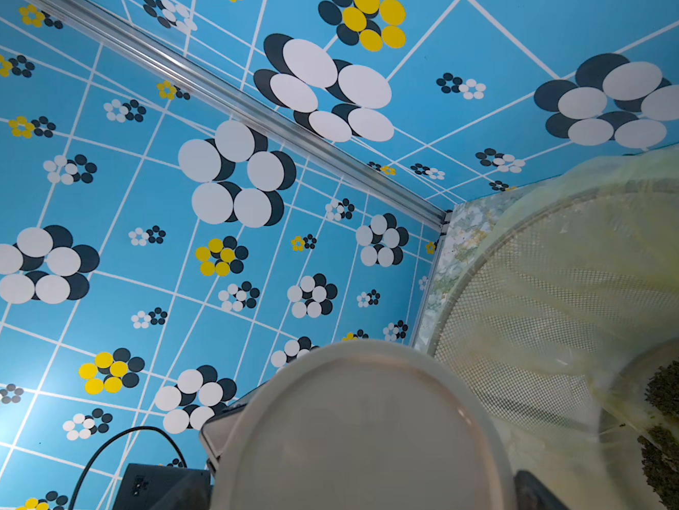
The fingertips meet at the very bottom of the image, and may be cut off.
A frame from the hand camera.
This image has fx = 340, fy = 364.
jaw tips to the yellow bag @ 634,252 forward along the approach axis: 17.8cm
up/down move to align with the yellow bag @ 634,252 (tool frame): Up 0.3cm
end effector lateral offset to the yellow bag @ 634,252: Right 20.8cm
